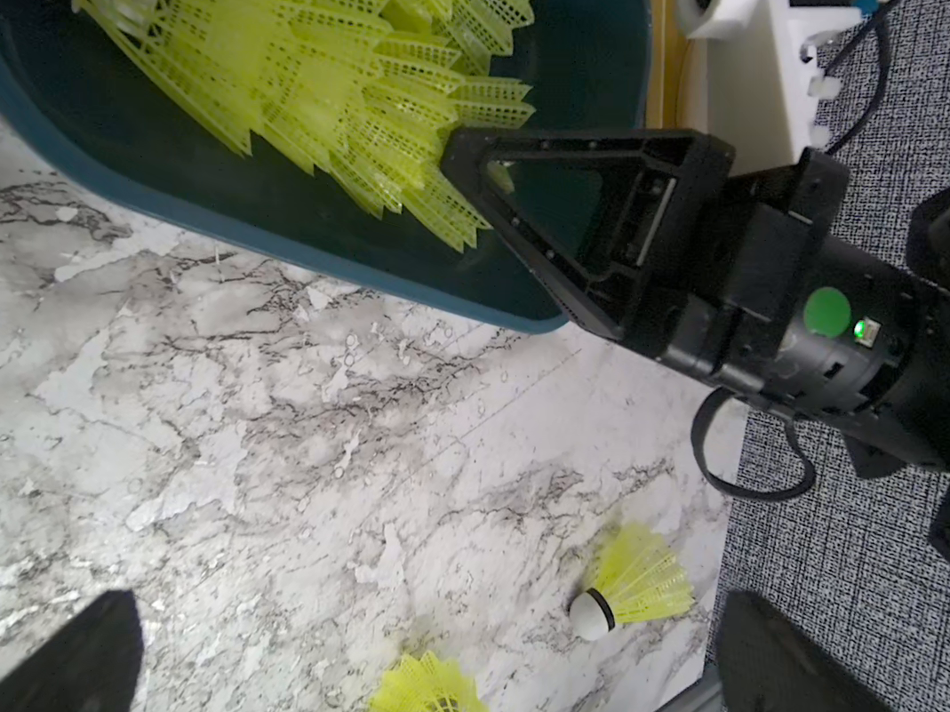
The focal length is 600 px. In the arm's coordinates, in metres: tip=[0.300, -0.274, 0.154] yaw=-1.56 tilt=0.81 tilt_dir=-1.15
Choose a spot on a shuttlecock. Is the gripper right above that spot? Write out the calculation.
Shuttlecock: at (640, 588)
Going straight down, the gripper lands at: (119, 389)
Gap right in the image ≈ 0.296 m
Gap up in the image ≈ -0.191 m
Image right, in the arm's axes = (cos(yaw), sin(yaw)) = (cos(-1.56), sin(-1.56)) = (0.011, -1.000)
Image up, in the arm's axes = (-sin(yaw), cos(yaw)) = (1.000, 0.011)
Move = gap right · image right + gap up · image up = 0.296 · (0.011, -1.000) + (-0.191) · (1.000, 0.011) = (-0.188, -0.298) m
Goal = tip + move = (0.300, -0.274) + (-0.188, -0.298) = (0.112, -0.572) m
Distance to move = √((-0.188)² + (-0.298)²) = 0.352 m
Lined up (within 0.02 m)? 0.352 ≥ 0.02, so no
